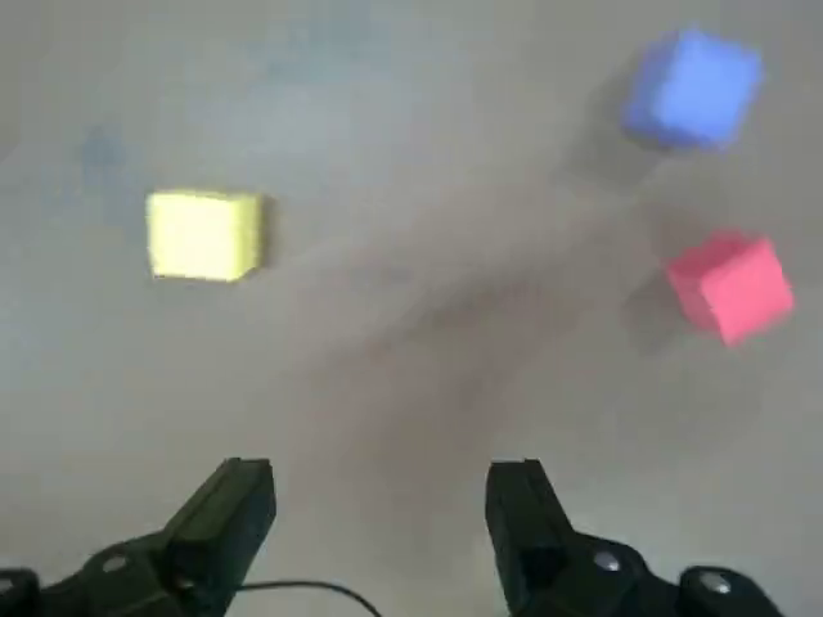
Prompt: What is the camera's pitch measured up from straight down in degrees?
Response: 17

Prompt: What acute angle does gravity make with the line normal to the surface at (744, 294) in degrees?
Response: 1

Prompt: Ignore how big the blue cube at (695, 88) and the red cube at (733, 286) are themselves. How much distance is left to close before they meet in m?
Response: 0.082

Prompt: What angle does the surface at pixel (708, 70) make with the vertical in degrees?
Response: 89

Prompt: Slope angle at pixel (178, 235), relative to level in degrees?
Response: 2

